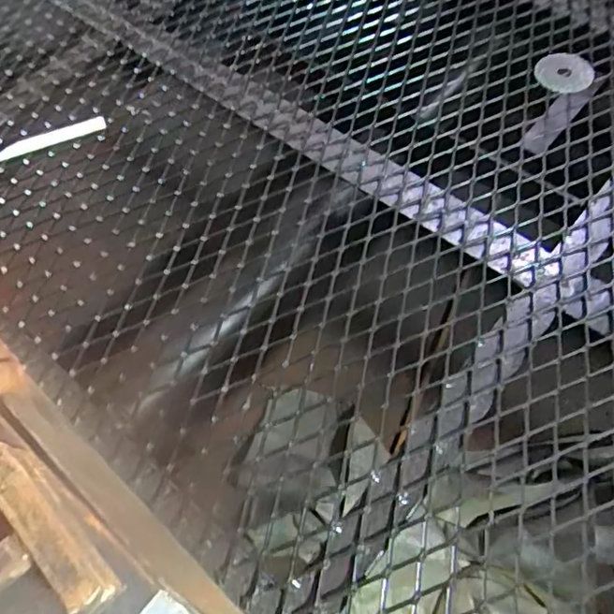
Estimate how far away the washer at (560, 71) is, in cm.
65.3
